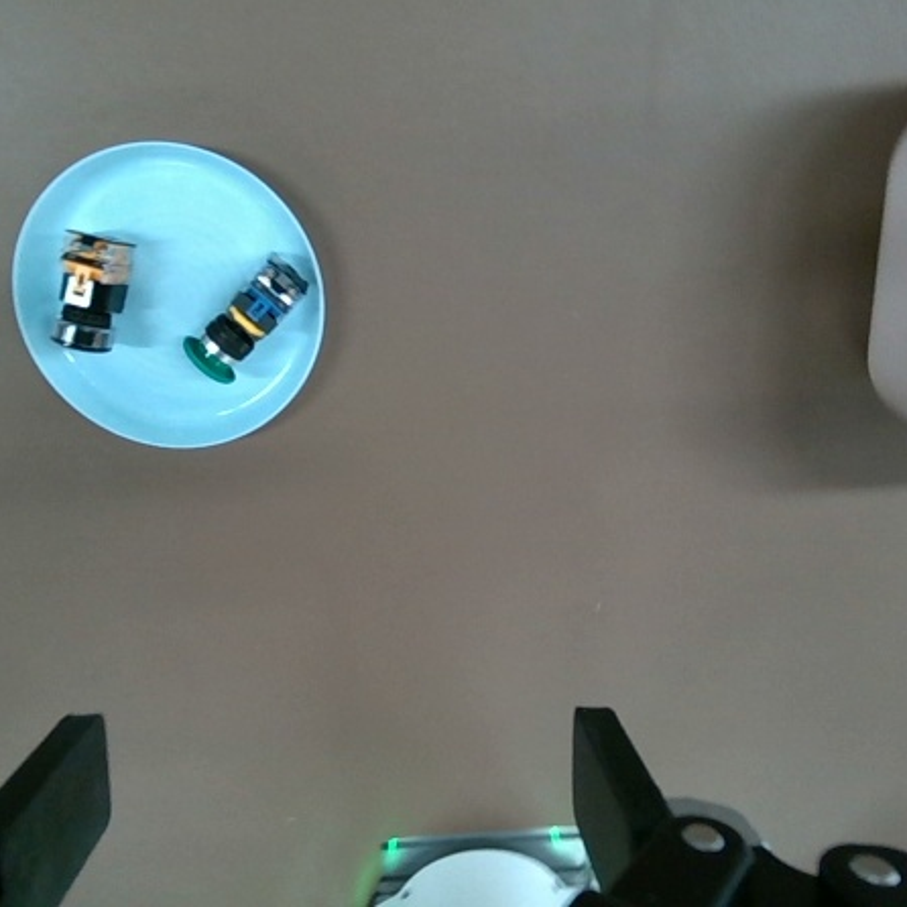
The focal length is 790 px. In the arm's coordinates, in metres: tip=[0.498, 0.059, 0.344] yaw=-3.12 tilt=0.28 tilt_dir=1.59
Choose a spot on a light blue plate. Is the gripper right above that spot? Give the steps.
Light blue plate: at (200, 216)
Where the gripper would land: (376, 323)
Offset right in the image: about -0.103 m
Offset up in the image: about 0.068 m
Image right, in the arm's axes = (cos(yaw), sin(yaw)) = (cos(-3.12), sin(-3.12)) = (-1.000, -0.022)
Image up, in the arm's axes = (-sin(yaw), cos(yaw)) = (0.022, -1.000)
Move = offset right * image right + offset up * image up = -0.103 * (-1.000, -0.022) + 0.068 * (0.022, -1.000) = (0.104, -0.066) m
Target = tip + move = (0.498, 0.059) + (0.104, -0.066) = (0.602, -0.007) m
Length of the move = sqrt(0.104^2 + (-0.066)^2) = 0.123 m
Lined up (within 0.02 m)? 0.123 >= 0.02, so no
